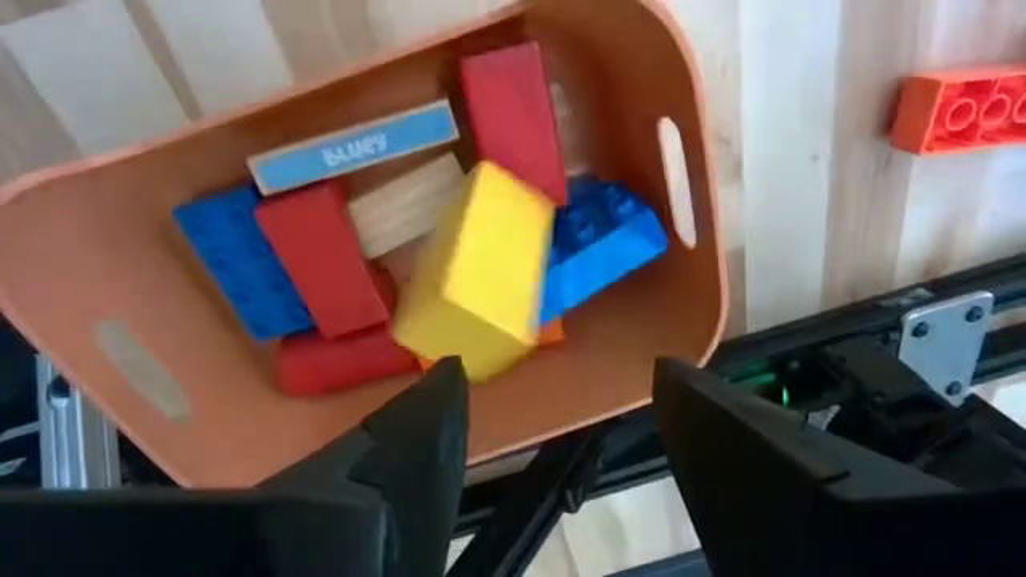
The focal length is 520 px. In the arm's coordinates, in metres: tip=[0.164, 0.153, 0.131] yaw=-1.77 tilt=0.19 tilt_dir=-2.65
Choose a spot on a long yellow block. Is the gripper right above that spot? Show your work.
Long yellow block: at (478, 274)
Spot straight below the gripper: (523, 229)
Gap right in the image ≈ -0.017 m
Gap up in the image ≈ -0.006 m
Image right, in the arm's axes = (cos(yaw), sin(yaw)) = (cos(-1.77), sin(-1.77)) = (-0.198, -0.980)
Image up, in the arm's axes = (-sin(yaw), cos(yaw)) = (0.980, -0.198)
Move = gap right · image right + gap up · image up = -0.017 · (-0.198, -0.980) + (-0.006) · (0.980, -0.198) = (-0.003, 0.018) m
New position = tip + move = (0.164, 0.153) + (-0.003, 0.018) = (0.161, 0.171) m
Length of the move = √((-0.003)² + 0.018²) = 0.018 m
Lined up (within 0.02 m)? 0.018 < 0.02, so yes
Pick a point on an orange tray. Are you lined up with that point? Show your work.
Orange tray: at (632, 72)
Spot straight below the gripper: (523, 229)
Gap right in the image ≈ 0.038 m
Gap up in the image ≈ 0.049 m
Image right, in the arm's axes = (cos(yaw), sin(yaw)) = (cos(-1.77), sin(-1.77)) = (-0.198, -0.980)
Image up, in the arm's axes = (-sin(yaw), cos(yaw)) = (0.980, -0.198)
Move = gap right · image right + gap up · image up = 0.038 · (-0.198, -0.980) + 0.049 · (0.980, -0.198) = (0.040, -0.047) m
New position = tip + move = (0.164, 0.153) + (0.040, -0.047) = (0.204, 0.106) m
Length of the move = √(0.040² + (-0.047)²) = 0.062 m
Lined up (within 0.02 m)? 0.062 ≥ 0.02, so no
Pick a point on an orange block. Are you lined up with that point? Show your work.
Orange block: at (962, 104)
Spot straight below the gripper: (523, 229)
Gap right in the image ≈ 0.199 m
Gap up in the image ≈ 0.032 m
Image right, in the arm's axes = (cos(yaw), sin(yaw)) = (cos(-1.77), sin(-1.77)) = (-0.198, -0.980)
Image up, in the arm's axes = (-sin(yaw), cos(yaw)) = (0.980, -0.198)
Move = gap right · image right + gap up · image up = 0.199 · (-0.198, -0.980) + 0.032 · (0.980, -0.198) = (-0.008, -0.201) m
New position = tip + move = (0.164, 0.153) + (-0.008, -0.201) = (0.156, -0.048) m
Length of the move = √((-0.008)² + (-0.201)²) = 0.201 m
Lined up (within 0.02 m)? 0.201 ≥ 0.02, so no
